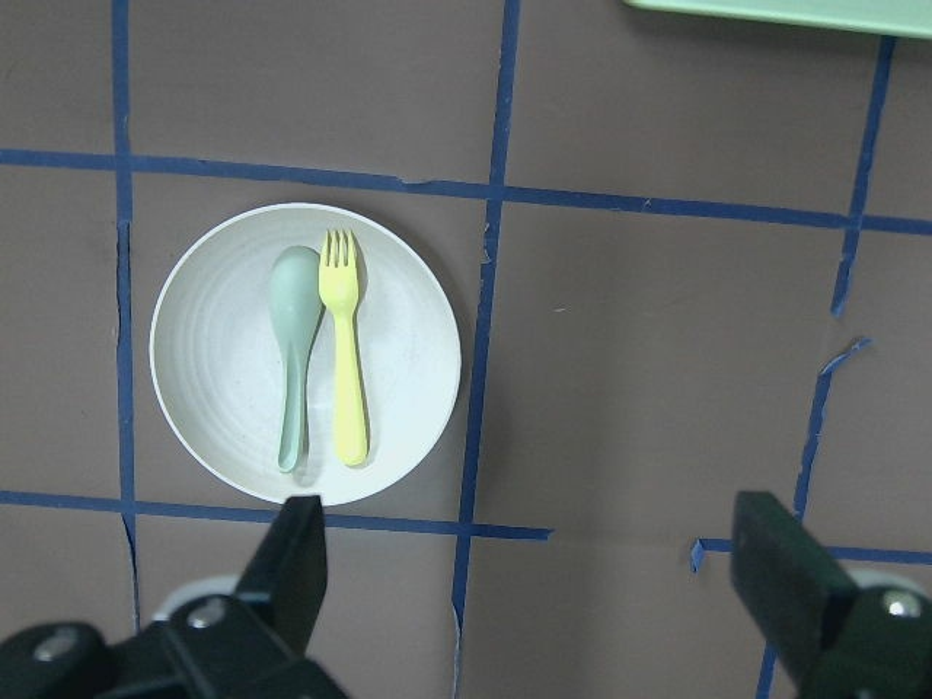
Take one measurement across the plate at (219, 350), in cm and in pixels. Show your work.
Real span ≈ 19.7 cm
Opposite edges: (148, 345), (462, 362)
Span in the image = √((462 - 148)² + (362 - 345)²) = 314 px
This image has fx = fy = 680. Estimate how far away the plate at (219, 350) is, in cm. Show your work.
Distance from the camera = focal length × real span / span in the image = 680 × 19.7 / 314 = 42.7 cm
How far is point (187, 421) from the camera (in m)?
0.44
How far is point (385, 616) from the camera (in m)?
0.50
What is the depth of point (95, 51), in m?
0.41
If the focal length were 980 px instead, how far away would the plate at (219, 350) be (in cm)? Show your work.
Distance from the camera = focal length × real span / span in the image = 980 × 19.7 / 314 = 61.5 cm
